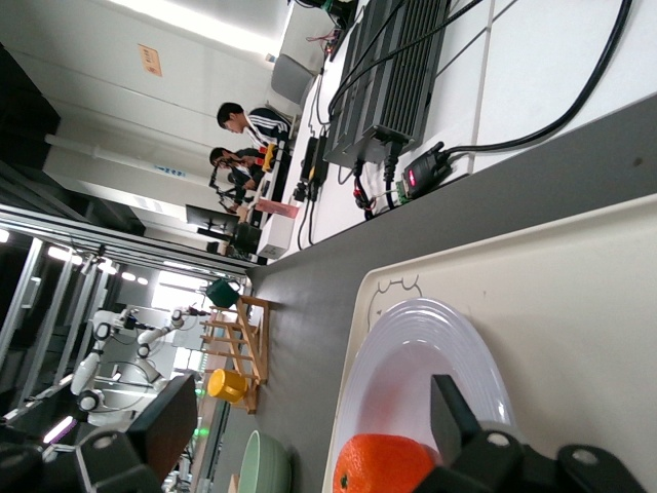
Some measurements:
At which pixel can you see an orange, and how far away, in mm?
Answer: <385, 465>, 244 millimeters
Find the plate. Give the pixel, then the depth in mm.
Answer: <411, 350>, 302 millimeters
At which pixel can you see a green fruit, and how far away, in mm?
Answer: I can't answer that: there isn't a green fruit in the photo.
